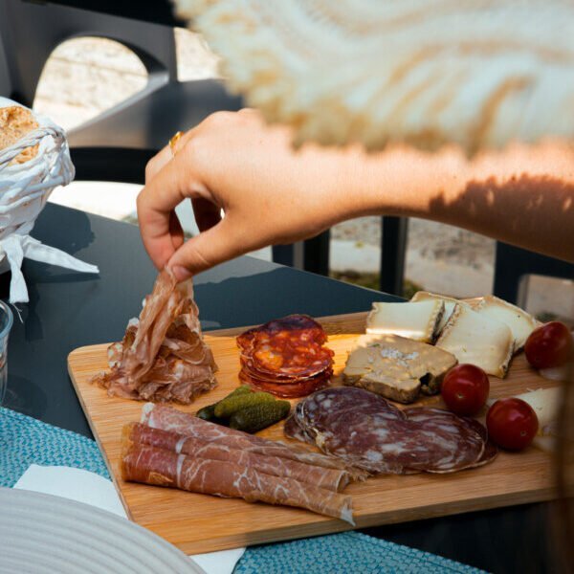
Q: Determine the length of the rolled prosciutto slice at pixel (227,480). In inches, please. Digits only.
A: 5.3
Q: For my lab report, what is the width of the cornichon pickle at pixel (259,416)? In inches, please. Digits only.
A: 0.6
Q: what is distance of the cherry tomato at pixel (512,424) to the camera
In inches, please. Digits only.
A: 29.5
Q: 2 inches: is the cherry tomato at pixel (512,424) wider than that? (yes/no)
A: No.
